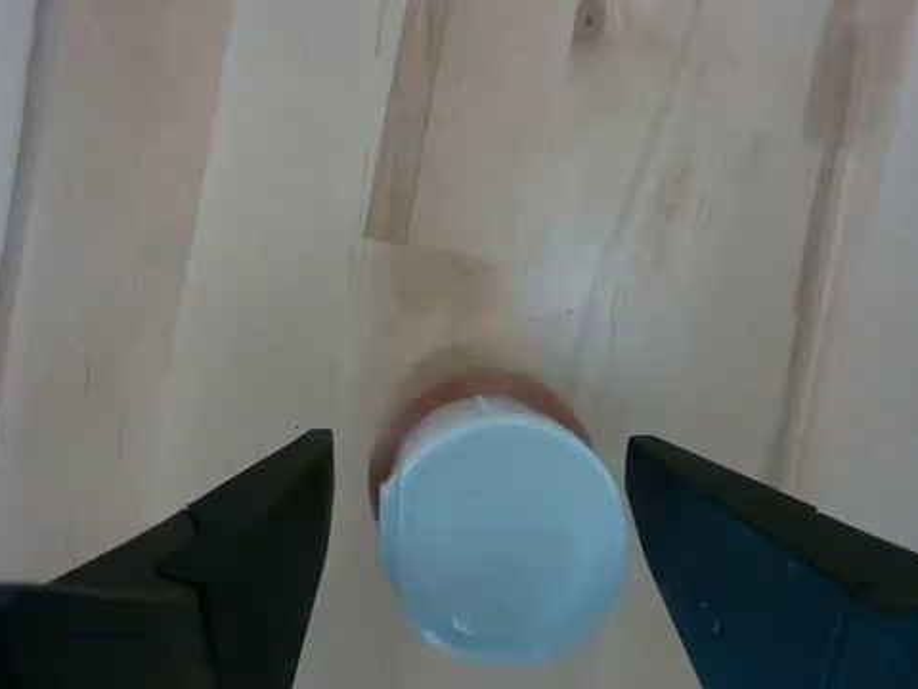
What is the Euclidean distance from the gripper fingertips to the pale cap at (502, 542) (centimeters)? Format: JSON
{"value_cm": 4.4}

